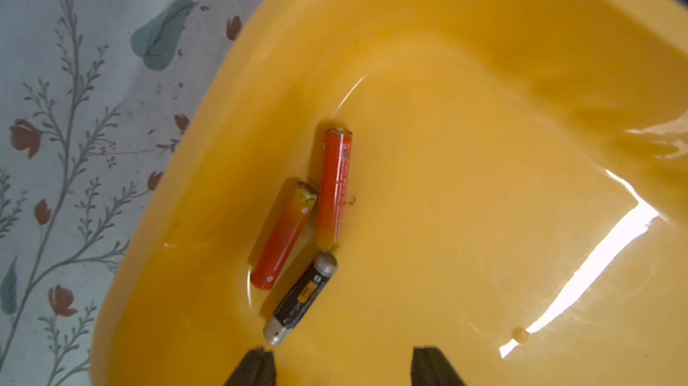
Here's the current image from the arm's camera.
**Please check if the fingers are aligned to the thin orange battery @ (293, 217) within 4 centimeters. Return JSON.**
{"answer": true}

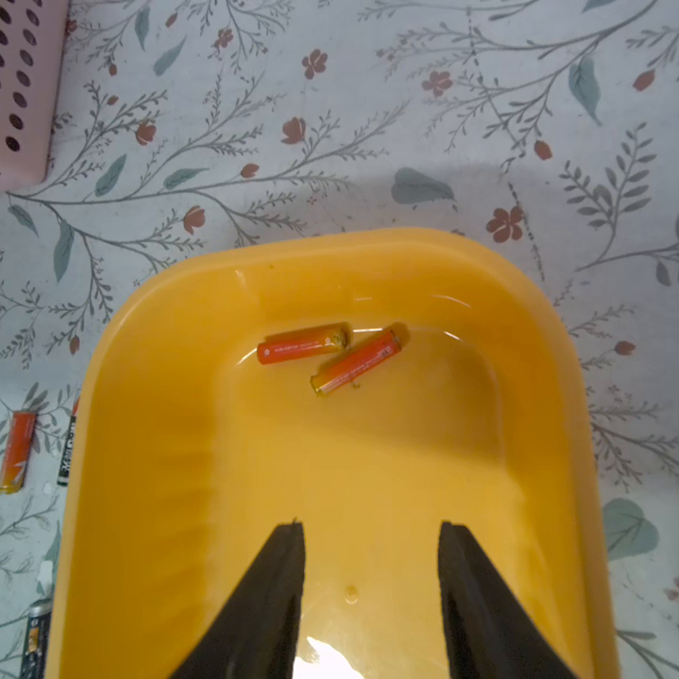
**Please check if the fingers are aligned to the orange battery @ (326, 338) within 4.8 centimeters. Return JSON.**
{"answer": true}

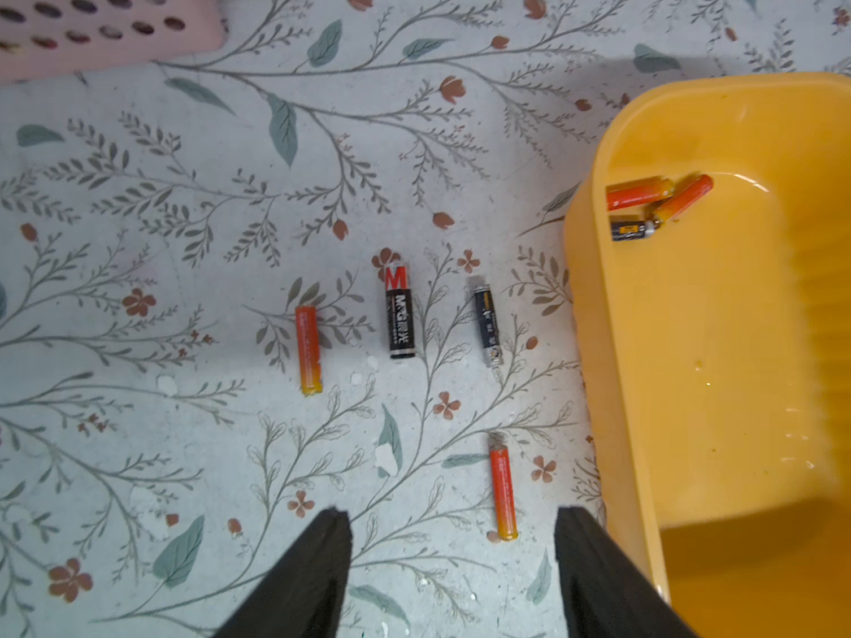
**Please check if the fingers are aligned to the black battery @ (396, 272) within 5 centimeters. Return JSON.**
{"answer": true}

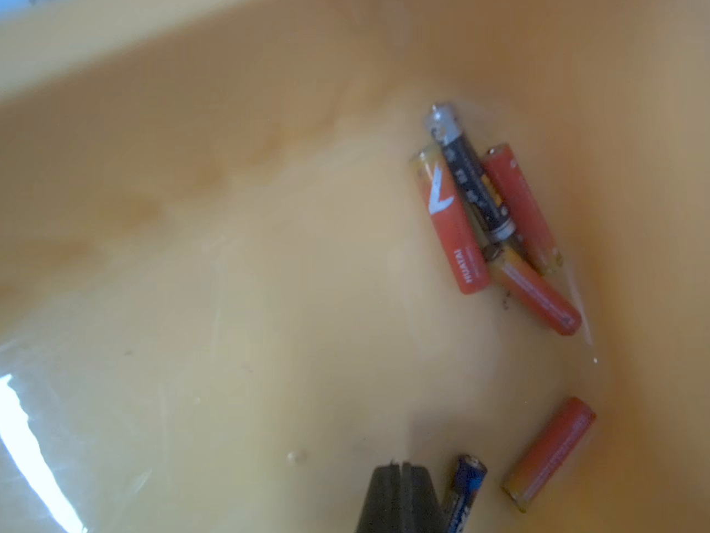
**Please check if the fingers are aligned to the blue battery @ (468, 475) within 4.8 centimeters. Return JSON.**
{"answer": true}

